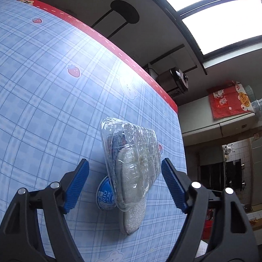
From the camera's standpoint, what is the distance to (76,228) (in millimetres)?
126

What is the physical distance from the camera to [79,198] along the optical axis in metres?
0.147

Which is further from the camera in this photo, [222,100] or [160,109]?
[222,100]

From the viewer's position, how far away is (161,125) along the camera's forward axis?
13.98 inches

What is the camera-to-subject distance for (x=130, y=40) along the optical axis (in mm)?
945

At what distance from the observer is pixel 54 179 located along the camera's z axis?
130 mm

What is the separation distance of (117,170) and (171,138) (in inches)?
12.05

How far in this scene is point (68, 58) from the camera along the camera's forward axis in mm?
182

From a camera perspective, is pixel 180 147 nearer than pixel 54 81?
No

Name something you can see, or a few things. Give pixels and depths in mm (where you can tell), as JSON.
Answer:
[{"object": "sponge", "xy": [133, 218], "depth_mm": 153}, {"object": "clear plastic container", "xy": [130, 153]}]

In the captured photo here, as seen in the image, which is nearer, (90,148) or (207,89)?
(90,148)

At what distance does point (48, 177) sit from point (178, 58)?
140.6 cm

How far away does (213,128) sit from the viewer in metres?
1.249

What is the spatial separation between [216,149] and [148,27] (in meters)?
3.143

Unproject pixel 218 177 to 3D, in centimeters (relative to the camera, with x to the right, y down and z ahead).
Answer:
(223.3, 117.0, 240.3)

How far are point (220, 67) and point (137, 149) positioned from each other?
5.315 feet

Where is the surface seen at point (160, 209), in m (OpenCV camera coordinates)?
(0.077, 0.200, 0.266)

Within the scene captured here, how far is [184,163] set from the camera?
1.238ft
